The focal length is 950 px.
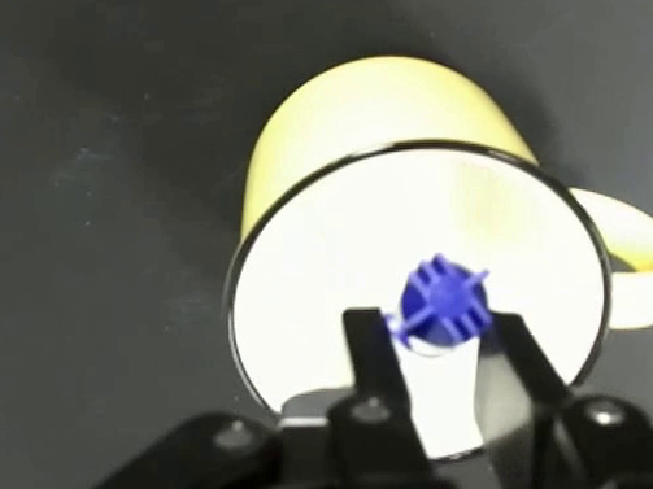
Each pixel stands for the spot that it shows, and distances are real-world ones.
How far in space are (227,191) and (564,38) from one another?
114 mm

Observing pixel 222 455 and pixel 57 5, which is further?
pixel 57 5

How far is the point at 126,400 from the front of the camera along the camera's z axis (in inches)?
13.81

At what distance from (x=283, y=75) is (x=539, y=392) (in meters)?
0.177

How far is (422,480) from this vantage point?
10.5 centimetres

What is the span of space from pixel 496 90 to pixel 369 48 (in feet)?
0.138

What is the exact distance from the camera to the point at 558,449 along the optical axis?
0.129 m

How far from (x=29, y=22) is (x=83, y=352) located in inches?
4.74

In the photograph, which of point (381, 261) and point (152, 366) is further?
point (152, 366)

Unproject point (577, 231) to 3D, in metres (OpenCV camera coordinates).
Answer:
(0.058, -0.003, 0.225)

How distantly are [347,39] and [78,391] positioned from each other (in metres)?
0.163

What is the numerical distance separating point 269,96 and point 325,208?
0.088 m

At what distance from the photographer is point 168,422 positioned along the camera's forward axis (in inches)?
14.06

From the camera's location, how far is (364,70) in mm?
279

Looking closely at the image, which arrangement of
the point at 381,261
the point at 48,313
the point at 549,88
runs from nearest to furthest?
the point at 381,261 → the point at 549,88 → the point at 48,313

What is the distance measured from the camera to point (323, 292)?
23.0cm

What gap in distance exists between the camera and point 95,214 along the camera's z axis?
313mm

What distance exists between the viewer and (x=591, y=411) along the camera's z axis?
0.424 ft

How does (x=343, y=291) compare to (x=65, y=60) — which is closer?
(x=343, y=291)

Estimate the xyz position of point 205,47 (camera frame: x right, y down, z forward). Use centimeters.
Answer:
(-3.7, -6.0, 28.9)

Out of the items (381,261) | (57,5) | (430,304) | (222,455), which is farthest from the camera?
(57,5)

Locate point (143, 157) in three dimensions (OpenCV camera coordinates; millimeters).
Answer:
(-59, -28, 305)

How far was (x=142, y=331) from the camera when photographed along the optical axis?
0.337 metres
